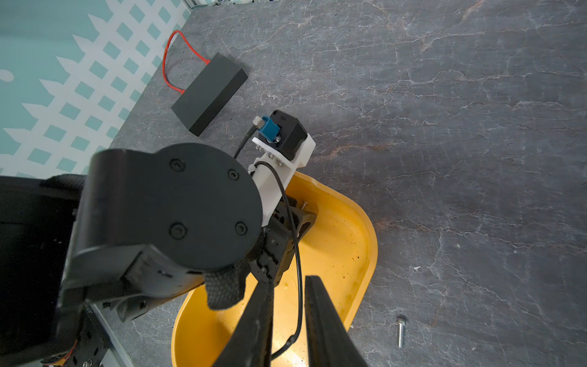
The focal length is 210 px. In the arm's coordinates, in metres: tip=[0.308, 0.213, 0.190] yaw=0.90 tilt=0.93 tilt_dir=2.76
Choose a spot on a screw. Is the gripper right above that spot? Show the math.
Screw: pixel (178, 231)
Spot straight below the gripper: (341, 282)
Offset right in the picture ≈ -0.036 m
Offset up in the picture ≈ 0.023 m
Picture right, in the arm's axes = (cos(yaw), sin(yaw)) = (cos(0.90), sin(0.90)) = (0.622, 0.783)
Picture up, in the arm's axes = (-sin(yaw), cos(yaw)) = (-0.783, 0.622)
Move = offset right × picture right + offset up × picture up = -0.036 × (0.622, 0.783) + 0.023 × (-0.783, 0.622) = (-0.040, -0.014) m
New position = tip + move = (0.308, 0.213) + (-0.040, -0.014) = (0.268, 0.199) m
Length of the move = √((-0.040)² + (-0.014)²) = 0.042 m
Lined up (within 0.02 m)? 0.042 ≥ 0.02, so no
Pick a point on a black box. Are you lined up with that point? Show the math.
Black box: pixel (215, 86)
Spot straight below the gripper: (341, 282)
Offset right in the picture ≈ -0.222 m
Offset up in the picture ≈ 0.338 m
Picture right, in the arm's axes = (cos(yaw), sin(yaw)) = (cos(0.90), sin(0.90)) = (0.622, 0.783)
Picture up, in the arm's axes = (-sin(yaw), cos(yaw)) = (-0.783, 0.622)
Move = offset right × picture right + offset up × picture up = -0.222 × (0.622, 0.783) + 0.338 × (-0.783, 0.622) = (-0.403, 0.036) m
New position = tip + move = (0.308, 0.213) + (-0.403, 0.036) = (-0.095, 0.249) m
Length of the move = √((-0.403)² + 0.036²) = 0.405 m
Lined up (within 0.02 m)? 0.405 ≥ 0.02, so no
